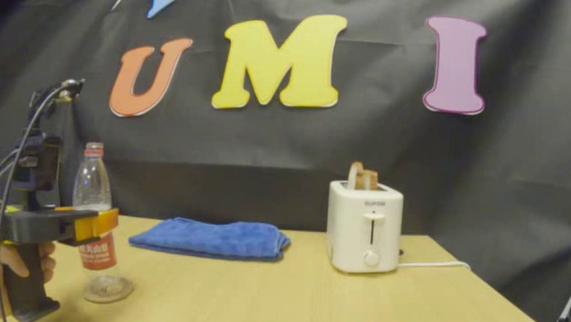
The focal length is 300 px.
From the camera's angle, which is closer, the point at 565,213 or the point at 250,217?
the point at 565,213

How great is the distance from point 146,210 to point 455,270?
37.06 inches

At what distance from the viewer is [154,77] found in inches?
35.89

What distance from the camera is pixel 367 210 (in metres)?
0.533

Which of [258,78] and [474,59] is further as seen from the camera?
[258,78]

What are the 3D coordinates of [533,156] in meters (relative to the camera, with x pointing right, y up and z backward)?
(0.610, 0.052, -0.582)

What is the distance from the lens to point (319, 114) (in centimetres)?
80.4

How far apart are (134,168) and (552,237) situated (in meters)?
1.267

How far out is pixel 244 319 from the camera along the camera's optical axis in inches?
14.14

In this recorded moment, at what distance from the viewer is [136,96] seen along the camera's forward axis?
92.2 cm

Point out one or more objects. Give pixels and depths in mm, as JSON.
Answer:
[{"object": "wooden table", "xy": [304, 312], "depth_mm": 383}, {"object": "blue cloth", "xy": [211, 238], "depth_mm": 686}, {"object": "white toaster", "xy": [364, 234], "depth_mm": 532}]

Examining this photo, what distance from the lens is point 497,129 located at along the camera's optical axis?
64.7 centimetres

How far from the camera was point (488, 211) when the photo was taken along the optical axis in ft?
2.132

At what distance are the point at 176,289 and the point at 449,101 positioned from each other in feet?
2.514

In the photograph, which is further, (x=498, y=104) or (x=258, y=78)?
(x=258, y=78)

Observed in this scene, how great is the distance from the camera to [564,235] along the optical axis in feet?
1.660

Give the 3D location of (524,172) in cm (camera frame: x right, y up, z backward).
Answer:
(59.3, 0.2, -59.7)

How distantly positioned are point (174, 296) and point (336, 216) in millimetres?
348
